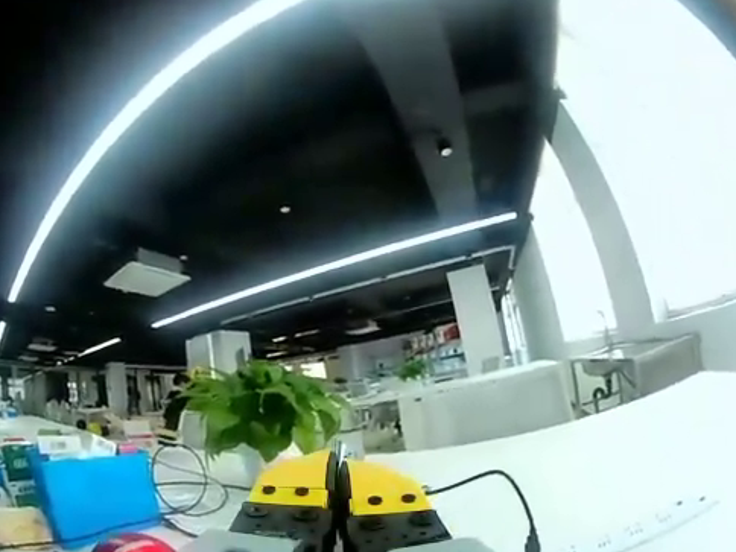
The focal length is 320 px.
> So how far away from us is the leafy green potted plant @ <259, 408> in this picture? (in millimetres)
approx. 564 mm
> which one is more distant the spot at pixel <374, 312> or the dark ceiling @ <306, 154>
the spot at pixel <374, 312>
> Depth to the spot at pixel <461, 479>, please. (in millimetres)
approx. 525 mm
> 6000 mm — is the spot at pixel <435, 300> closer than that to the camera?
yep
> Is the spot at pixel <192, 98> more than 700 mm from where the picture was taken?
yep
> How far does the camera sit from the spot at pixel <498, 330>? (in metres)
approx. 4.665 m
